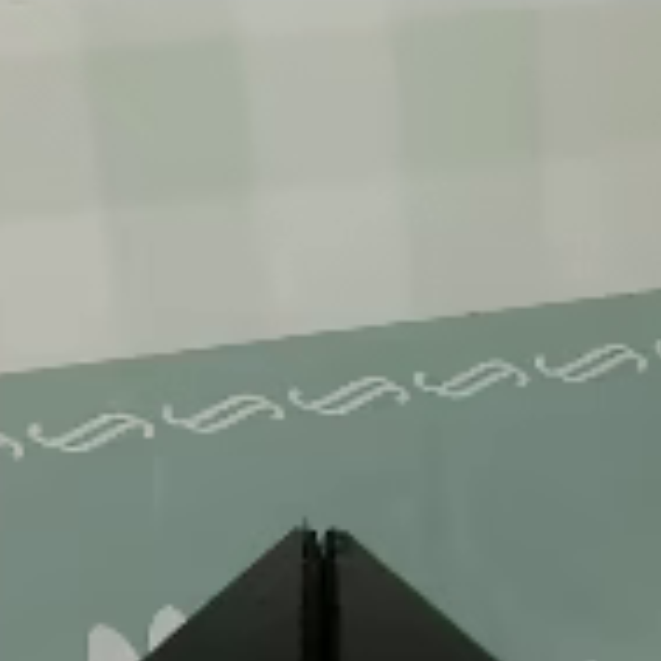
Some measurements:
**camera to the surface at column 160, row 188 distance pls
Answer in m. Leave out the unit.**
0.302

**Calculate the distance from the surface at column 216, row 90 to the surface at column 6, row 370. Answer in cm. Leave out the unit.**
9.4

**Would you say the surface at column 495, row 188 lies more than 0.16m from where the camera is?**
yes

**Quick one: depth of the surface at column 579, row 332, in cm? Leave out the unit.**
32.5

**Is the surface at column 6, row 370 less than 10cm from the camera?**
no

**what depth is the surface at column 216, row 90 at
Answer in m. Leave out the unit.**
0.301

